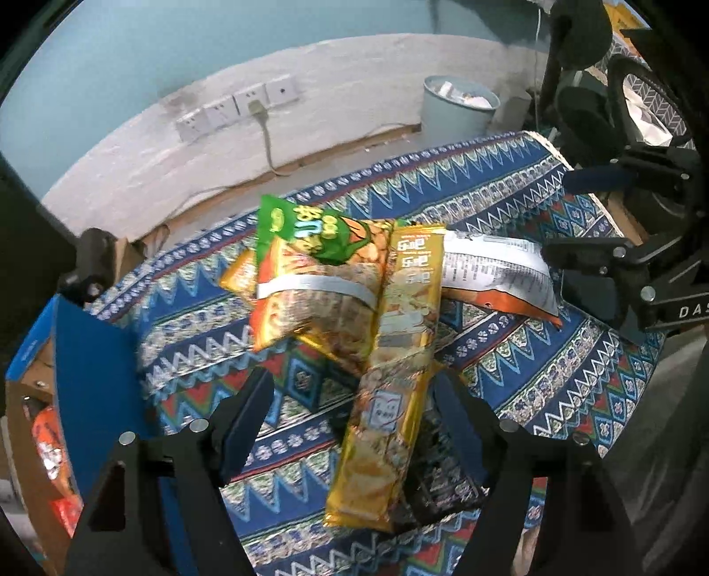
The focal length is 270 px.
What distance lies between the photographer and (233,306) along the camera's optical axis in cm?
22.6

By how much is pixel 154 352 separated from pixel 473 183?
386mm

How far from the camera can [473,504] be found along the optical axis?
0.428 ft

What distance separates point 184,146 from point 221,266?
1.934 feet

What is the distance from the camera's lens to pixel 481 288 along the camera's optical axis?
207 millimetres

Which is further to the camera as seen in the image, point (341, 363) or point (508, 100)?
point (508, 100)

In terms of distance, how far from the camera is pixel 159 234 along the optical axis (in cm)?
72.0

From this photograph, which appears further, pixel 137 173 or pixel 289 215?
pixel 137 173

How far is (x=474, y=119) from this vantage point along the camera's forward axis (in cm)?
56.4

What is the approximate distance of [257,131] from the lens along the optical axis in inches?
24.61

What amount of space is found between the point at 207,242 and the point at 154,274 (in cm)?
6.8

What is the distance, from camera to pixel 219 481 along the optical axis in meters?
0.058

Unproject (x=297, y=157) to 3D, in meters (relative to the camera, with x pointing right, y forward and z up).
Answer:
(-0.177, 0.772, 0.450)

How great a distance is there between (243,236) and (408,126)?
0.862 m

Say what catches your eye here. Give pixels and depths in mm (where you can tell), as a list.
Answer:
- green bag (310, 231): 187 mm
- patterned cloth (510, 368): 209 mm
- clear orange-edged bag (310, 306)
- blue cardboard box (89, 377)
- long yellow pack (395, 355): 158 mm
- dark packet (437, 470): 140 mm

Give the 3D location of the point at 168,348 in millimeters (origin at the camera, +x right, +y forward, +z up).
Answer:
(-162, 197, -44)

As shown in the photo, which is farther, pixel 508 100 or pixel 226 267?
pixel 508 100

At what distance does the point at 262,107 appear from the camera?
0.566 metres
